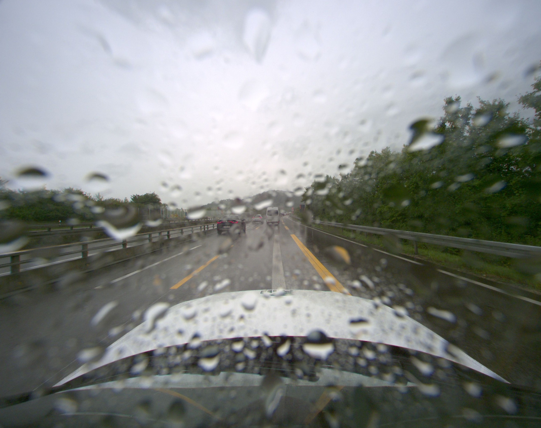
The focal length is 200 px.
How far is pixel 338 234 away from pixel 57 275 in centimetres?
1450

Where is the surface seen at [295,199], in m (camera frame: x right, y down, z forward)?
(7.14, -4.40, 68.76)

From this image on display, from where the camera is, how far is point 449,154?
398 inches

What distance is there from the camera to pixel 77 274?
17.7 feet

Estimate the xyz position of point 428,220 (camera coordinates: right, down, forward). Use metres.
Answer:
(8.84, 0.45, 11.58)

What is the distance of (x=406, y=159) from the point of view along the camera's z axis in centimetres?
1260

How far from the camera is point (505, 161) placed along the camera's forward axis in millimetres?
8338

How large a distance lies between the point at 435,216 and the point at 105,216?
56.7 metres

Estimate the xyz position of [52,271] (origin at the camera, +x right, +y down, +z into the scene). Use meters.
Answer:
(-5.27, 1.37, 4.81)

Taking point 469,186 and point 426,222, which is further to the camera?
point 426,222

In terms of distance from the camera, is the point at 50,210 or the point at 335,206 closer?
the point at 335,206

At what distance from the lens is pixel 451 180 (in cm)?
999

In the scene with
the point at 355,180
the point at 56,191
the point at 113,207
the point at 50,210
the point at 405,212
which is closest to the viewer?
the point at 405,212

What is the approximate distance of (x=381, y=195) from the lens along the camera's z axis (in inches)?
626

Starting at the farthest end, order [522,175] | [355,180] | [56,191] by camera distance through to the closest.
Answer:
[56,191], [355,180], [522,175]

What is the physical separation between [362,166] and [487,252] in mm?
15089

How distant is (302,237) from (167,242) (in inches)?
2382

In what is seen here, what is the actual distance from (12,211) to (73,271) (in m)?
40.7

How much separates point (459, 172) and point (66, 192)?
6665 cm

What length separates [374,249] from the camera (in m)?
8.29

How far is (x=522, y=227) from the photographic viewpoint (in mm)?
8103

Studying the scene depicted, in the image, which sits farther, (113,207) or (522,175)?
(113,207)

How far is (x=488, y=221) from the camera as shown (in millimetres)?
8359
